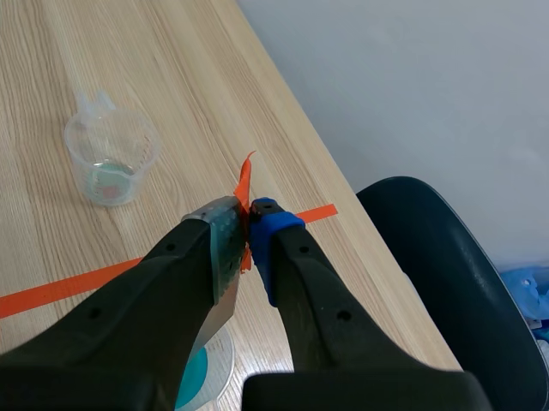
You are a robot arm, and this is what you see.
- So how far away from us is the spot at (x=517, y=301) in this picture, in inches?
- The spot at (x=517, y=301) sits about 66.5 in away.
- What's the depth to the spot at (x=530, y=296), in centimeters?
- Around 166.1 cm.
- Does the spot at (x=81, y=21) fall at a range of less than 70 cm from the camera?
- yes
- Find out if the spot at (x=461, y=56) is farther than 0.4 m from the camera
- yes
